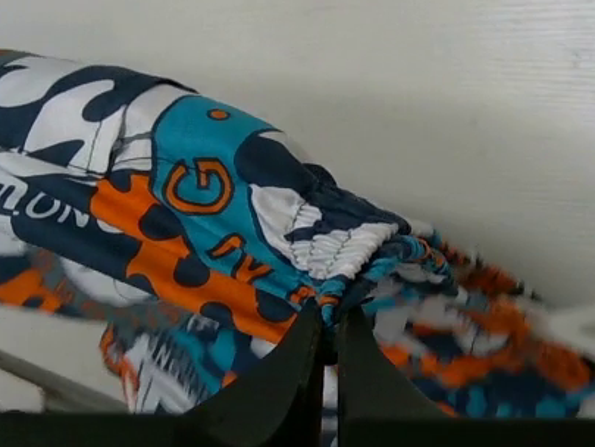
Question: Give me the range from the camera to the gathered waistband at column 345, row 249.
[A] 646 millimeters
[B] 143 millimeters
[C] 304 millimeters
Answer: B

Question: Give an estimate of the distance between the gathered waistband at column 345, row 249 and the surface at column 561, row 325.
[A] 117 millimeters
[B] 240 millimeters
Answer: B

Question: For the log: distance between the surface at column 589, row 187 and the surface at column 221, row 44?
[A] 582 millimeters
[B] 331 millimeters
Answer: B

Question: How far into the scene is the surface at column 435, row 184, counting from the camera?
[A] 274 millimeters
[B] 397 millimeters
Answer: B

